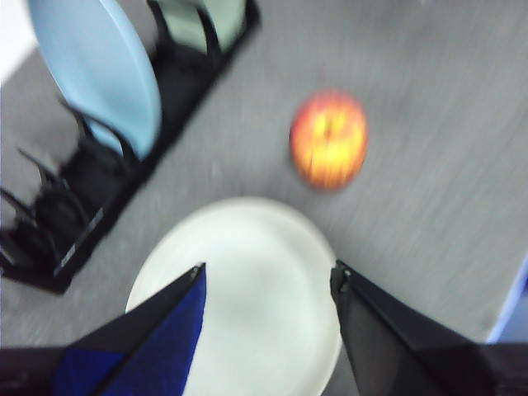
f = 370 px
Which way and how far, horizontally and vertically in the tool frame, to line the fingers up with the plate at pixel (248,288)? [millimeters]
left 20 / down 126
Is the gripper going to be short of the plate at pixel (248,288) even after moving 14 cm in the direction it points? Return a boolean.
True
